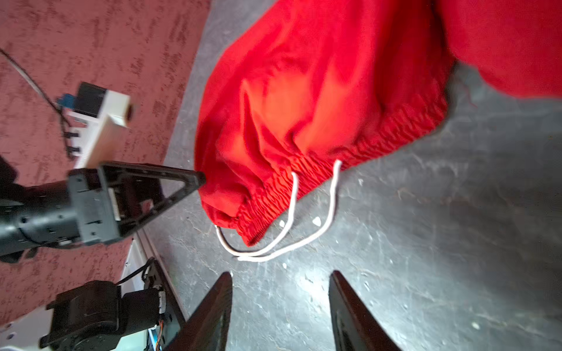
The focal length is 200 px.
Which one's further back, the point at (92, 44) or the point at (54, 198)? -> the point at (92, 44)
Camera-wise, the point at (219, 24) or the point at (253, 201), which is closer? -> the point at (253, 201)
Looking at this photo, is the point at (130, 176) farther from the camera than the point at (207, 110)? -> nope
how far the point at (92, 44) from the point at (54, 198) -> about 46.1 centimetres
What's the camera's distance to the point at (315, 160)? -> about 19.7 centimetres
